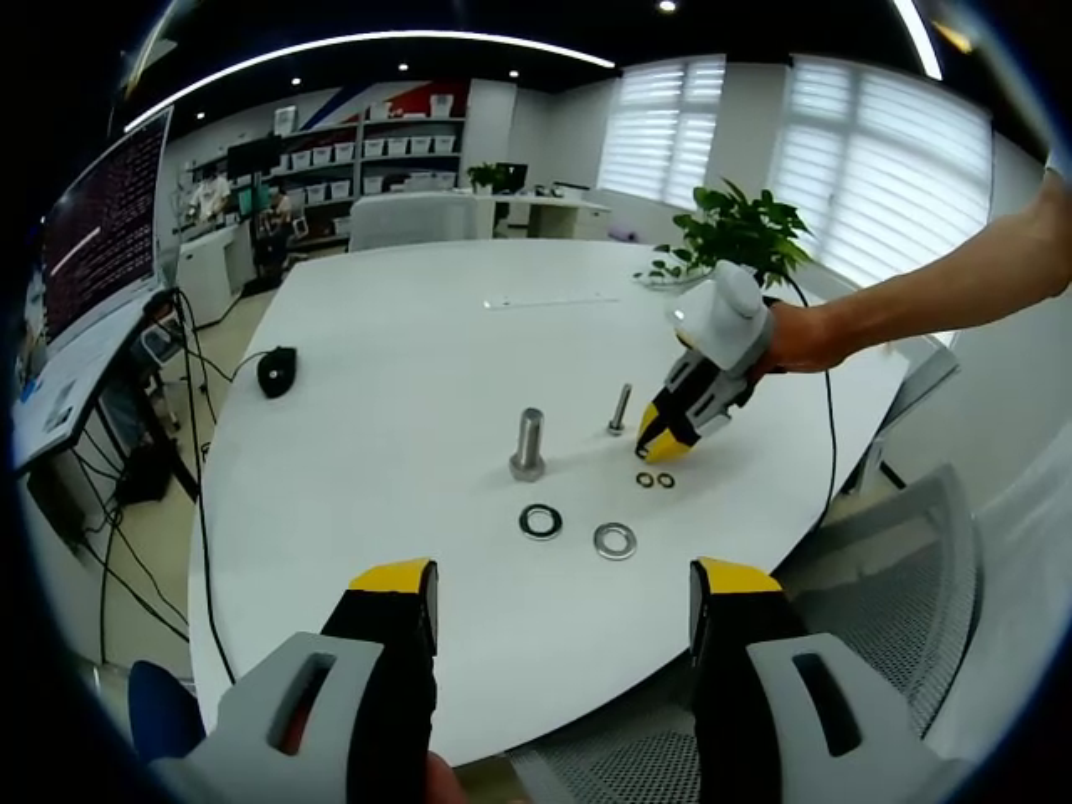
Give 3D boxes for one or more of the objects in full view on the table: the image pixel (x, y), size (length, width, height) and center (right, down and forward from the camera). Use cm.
- silver metal bolt: [526, 463]; [2.8, 1.7, 6.7]; [-0.6, 4.1, 30.5] cm

